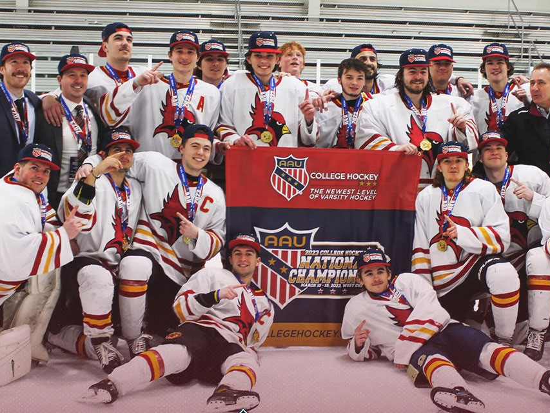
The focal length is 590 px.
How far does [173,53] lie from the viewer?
158 inches

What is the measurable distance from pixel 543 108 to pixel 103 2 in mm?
10138

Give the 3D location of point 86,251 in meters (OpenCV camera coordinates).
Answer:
(-1.08, 0.26, 3.43)

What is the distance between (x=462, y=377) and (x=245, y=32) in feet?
32.0

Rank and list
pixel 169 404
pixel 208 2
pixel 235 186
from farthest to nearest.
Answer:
pixel 208 2
pixel 235 186
pixel 169 404

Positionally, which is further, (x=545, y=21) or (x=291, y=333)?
(x=545, y=21)

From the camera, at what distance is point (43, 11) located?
11.8m

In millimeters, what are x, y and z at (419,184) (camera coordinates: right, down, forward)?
(978, -151, 3983)

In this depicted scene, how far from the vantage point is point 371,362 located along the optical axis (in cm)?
331

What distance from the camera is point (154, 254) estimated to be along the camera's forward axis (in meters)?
3.51

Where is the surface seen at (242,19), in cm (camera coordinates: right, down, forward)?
(-64, -374, 1181)

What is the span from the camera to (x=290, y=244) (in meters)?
3.61

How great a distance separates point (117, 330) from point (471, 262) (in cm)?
218

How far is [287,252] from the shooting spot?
361cm

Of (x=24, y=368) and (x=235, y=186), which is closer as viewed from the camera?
(x=24, y=368)

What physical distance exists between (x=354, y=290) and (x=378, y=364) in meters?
0.52

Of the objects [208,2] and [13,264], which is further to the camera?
[208,2]

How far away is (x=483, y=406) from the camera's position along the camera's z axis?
8.68 feet

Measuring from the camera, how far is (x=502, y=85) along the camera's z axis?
14.6ft

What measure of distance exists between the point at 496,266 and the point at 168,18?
399 inches

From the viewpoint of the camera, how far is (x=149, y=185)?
3.56m

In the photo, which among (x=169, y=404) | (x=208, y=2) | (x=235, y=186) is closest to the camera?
(x=169, y=404)

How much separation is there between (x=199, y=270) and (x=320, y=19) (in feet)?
32.6
